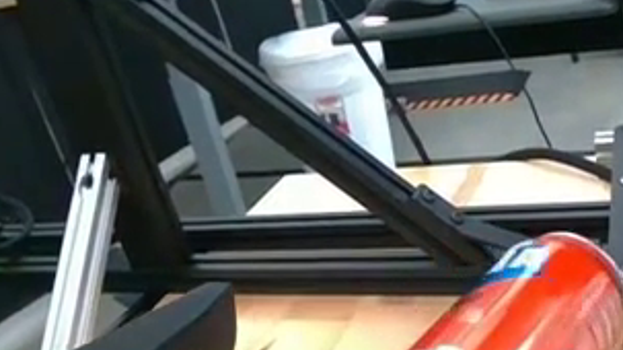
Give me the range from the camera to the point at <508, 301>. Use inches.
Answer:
approximately 9.9 inches
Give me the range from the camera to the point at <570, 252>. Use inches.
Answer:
approximately 10.6 inches
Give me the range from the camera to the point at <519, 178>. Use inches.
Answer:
approximately 19.4 inches
